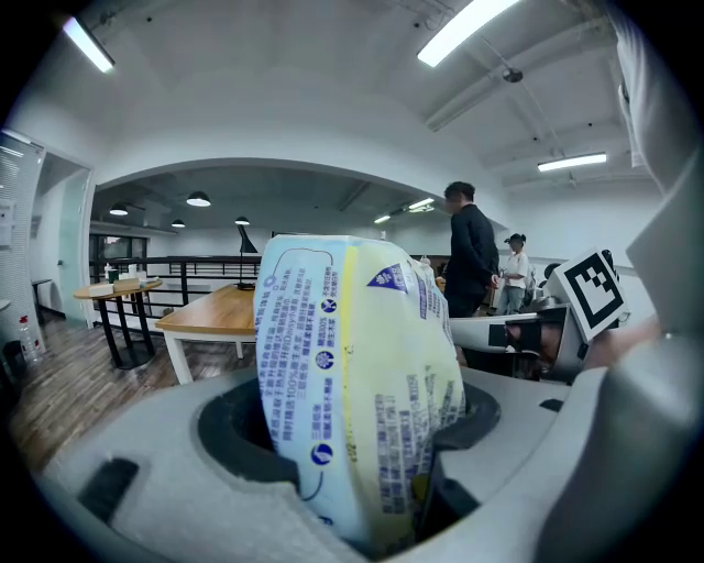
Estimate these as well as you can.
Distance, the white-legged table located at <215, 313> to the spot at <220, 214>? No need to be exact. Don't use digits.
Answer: seven hundred two centimetres
